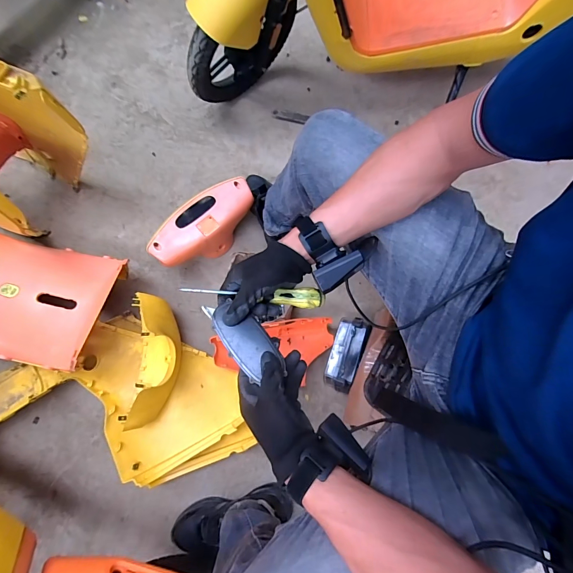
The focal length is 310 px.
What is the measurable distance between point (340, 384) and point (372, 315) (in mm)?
206

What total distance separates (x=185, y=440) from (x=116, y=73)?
1337 millimetres

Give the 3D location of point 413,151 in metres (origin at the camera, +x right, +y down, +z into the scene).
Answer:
(0.143, -0.152, 0.349)

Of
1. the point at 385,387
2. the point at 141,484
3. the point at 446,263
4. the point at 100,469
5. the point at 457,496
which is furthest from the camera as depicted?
the point at 100,469

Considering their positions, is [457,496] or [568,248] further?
[457,496]

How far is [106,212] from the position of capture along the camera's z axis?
99.3 centimetres

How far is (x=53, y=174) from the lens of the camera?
1.039 meters

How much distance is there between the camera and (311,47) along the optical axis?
1194 millimetres

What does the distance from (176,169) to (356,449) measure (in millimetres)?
1001

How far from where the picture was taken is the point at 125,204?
3.284ft

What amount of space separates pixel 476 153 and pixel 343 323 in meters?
0.533

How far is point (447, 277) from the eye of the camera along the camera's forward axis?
396mm

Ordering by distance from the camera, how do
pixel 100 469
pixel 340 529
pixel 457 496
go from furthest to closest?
pixel 100 469, pixel 457 496, pixel 340 529

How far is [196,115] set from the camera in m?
1.109

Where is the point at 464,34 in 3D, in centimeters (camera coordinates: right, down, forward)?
(45.6, -64.5, 79.3)

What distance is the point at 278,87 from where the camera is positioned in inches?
43.71

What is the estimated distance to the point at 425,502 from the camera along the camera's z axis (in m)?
0.331

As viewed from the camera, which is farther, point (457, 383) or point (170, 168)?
point (170, 168)

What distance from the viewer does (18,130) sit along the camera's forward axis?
83.3 cm

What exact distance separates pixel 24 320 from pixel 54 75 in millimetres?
1059

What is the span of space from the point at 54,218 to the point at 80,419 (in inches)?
25.11

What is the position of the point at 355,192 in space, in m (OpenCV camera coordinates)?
(0.084, -0.115, 0.378)
